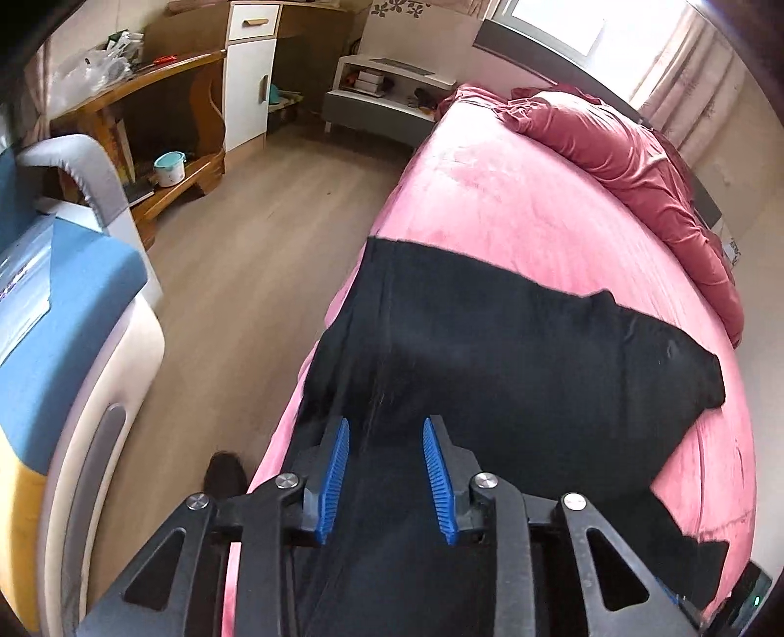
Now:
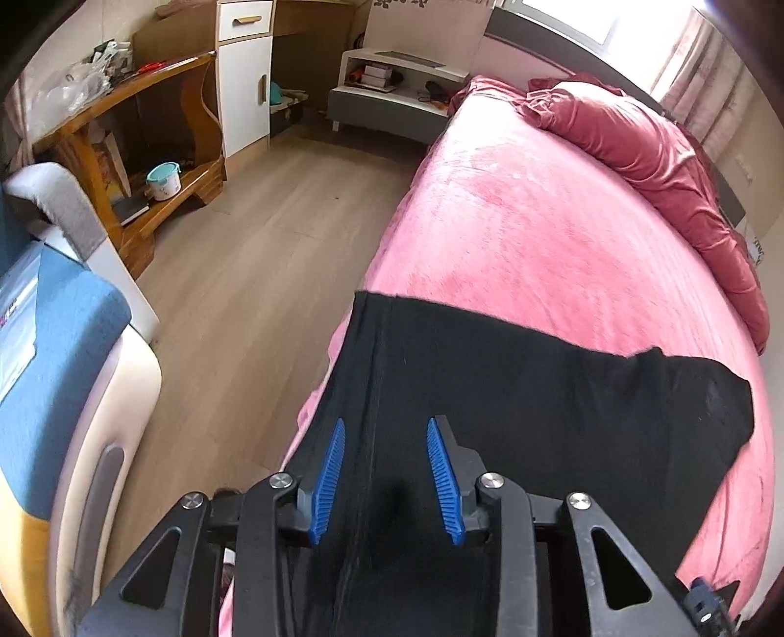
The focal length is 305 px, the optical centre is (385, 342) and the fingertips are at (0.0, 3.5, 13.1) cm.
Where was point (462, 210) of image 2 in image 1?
[447, 190]
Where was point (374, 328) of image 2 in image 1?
[382, 264]
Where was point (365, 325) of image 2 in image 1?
[375, 262]
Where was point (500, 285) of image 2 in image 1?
[475, 240]
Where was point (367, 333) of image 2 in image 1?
[377, 268]
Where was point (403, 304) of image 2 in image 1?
[404, 247]
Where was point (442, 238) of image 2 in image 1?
[431, 207]
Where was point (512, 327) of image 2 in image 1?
[485, 265]
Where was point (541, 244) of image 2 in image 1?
[509, 217]
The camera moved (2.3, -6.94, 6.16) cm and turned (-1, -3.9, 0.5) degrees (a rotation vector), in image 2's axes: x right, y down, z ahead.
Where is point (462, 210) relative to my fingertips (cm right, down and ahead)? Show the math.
Match in image 1: (447, 190)
Lens distortion: too large to triangulate
Estimated depth ≈ 27.3 cm
Right of the camera ≈ 7.6 cm
Down from the camera ≈ -13.0 cm
Offset = (right, down, depth) - fingertips = (7.6, -13.0, 27.3) - (0.0, 3.5, 13.1) = (7.6, -16.5, 14.2) cm
Is that point where the fingertips would close? no
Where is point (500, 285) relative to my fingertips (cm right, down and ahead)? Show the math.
Match in image 1: (475, 240)
Lens distortion: too large to triangulate
Estimated depth ≈ 22.7 cm
Right of the camera ≈ 9.1 cm
Down from the camera ≈ -4.5 cm
Offset = (right, down, depth) - fingertips = (9.1, -4.5, 22.7) - (0.0, 3.5, 13.1) = (9.1, -8.0, 9.6) cm
Is that point where the fingertips would close? no
